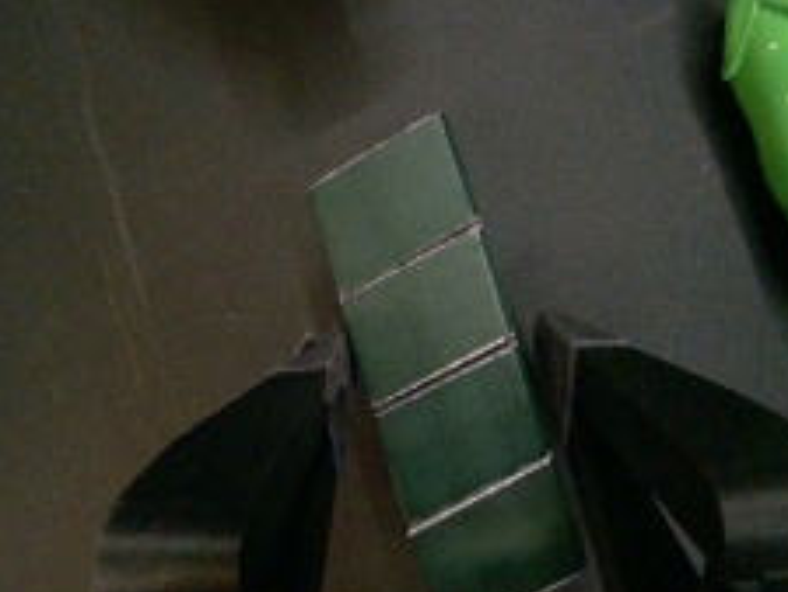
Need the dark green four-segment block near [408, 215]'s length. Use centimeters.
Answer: 3.4
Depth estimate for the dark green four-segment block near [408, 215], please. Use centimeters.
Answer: 12.8
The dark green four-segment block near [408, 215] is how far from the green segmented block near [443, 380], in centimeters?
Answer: 2.9
